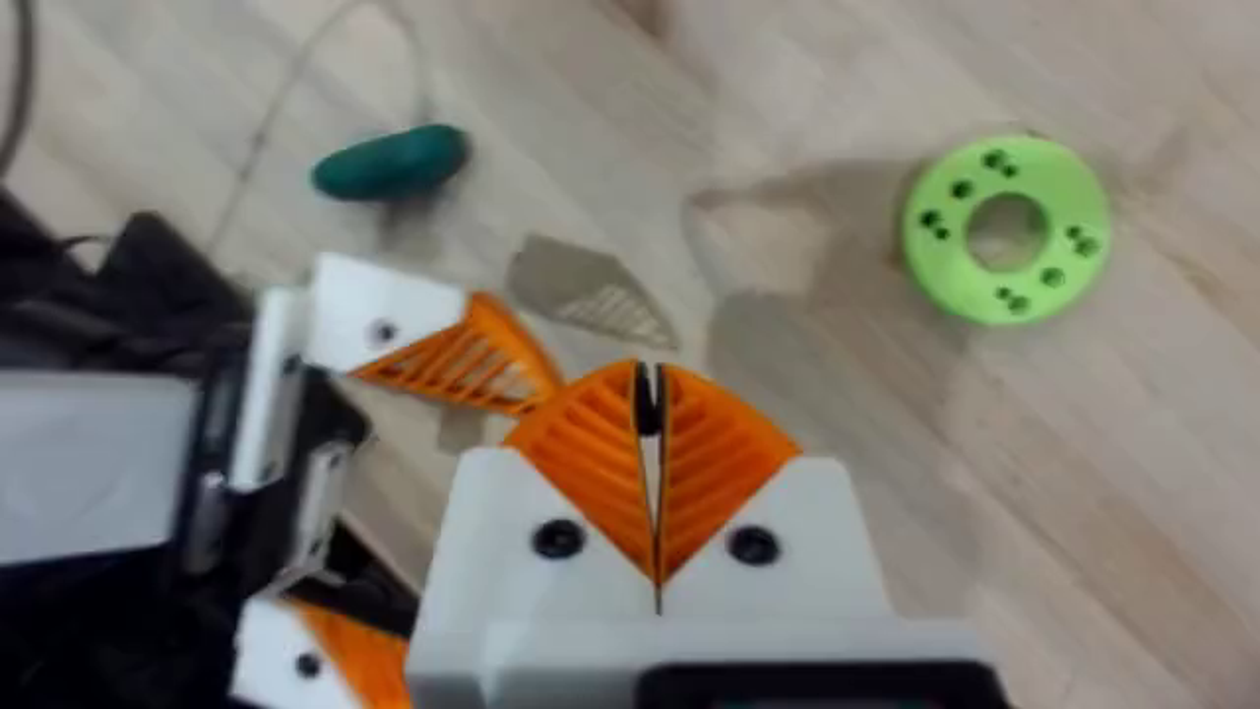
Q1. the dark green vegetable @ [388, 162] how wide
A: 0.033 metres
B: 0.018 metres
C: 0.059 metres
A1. A

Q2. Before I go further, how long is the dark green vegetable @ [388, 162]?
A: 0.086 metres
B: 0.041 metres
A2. A

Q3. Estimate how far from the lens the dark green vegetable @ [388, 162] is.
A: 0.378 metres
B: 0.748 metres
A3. A

